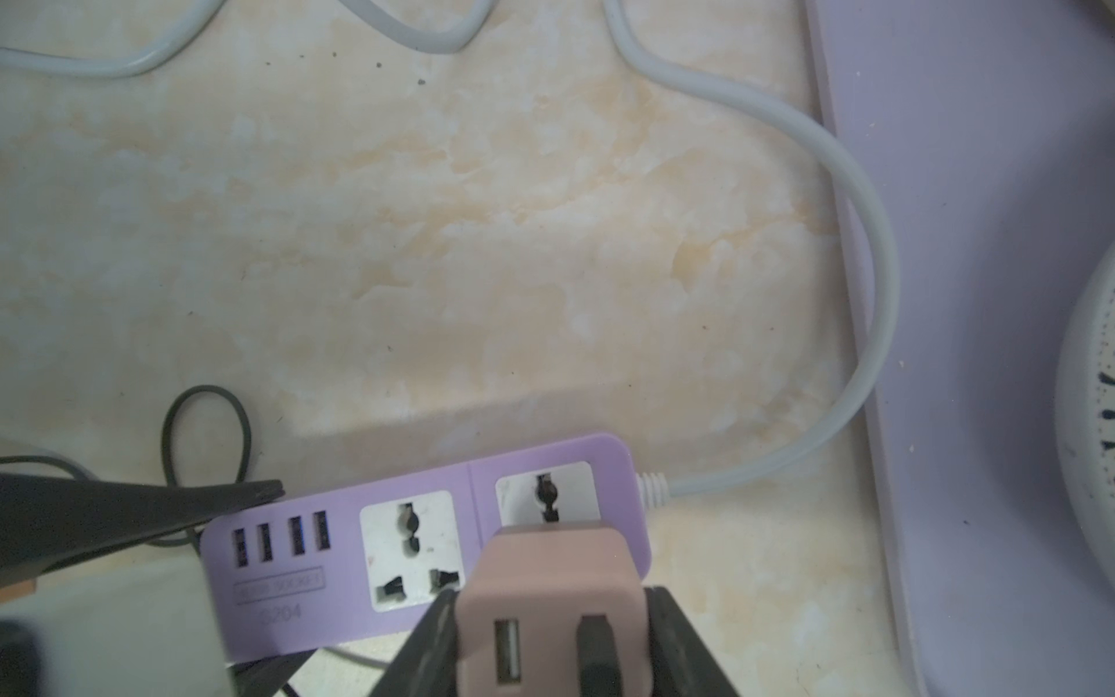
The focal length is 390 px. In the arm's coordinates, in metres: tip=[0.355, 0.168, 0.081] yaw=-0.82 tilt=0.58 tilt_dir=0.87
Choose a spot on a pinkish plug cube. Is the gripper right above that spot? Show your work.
Pinkish plug cube: at (553, 580)
Spot straight below the gripper: (554, 581)
Gap right in the picture ≈ 0.001 m
Gap up in the picture ≈ 0.009 m
Picture right, in the arm's axes = (cos(yaw), sin(yaw)) = (cos(-0.82), sin(-0.82)) = (0.682, -0.731)
Picture up, in the arm's axes = (-sin(yaw), cos(yaw)) = (0.731, 0.682)
Move = gap right × picture right + gap up × picture up = 0.001 × (0.682, -0.731) + 0.009 × (0.731, 0.682) = (0.007, 0.005) m
Goal = tip + move = (0.355, 0.168) + (0.007, 0.005) = (0.362, 0.173) m
Length of the move = √(0.007² + 0.005²) = 0.009 m
Lined up (within 0.02 m)? 0.009 < 0.02, so yes
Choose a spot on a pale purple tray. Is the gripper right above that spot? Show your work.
Pale purple tray: at (966, 242)
Spot straight below the gripper: (554, 581)
Gap right in the picture ≈ 0.159 m
Gap up in the picture ≈ 0.102 m
Picture right, in the arm's axes = (cos(yaw), sin(yaw)) = (cos(-0.82), sin(-0.82)) = (0.682, -0.731)
Picture up, in the arm's axes = (-sin(yaw), cos(yaw)) = (0.731, 0.682)
Move = gap right × picture right + gap up × picture up = 0.159 × (0.682, -0.731) + 0.102 × (0.731, 0.682) = (0.183, -0.047) m
Goal = tip + move = (0.355, 0.168) + (0.183, -0.047) = (0.538, 0.121) m
Length of the move = √(0.183² + (-0.047)²) = 0.189 m
Lined up (within 0.02 m)? 0.189 ≥ 0.02, so no
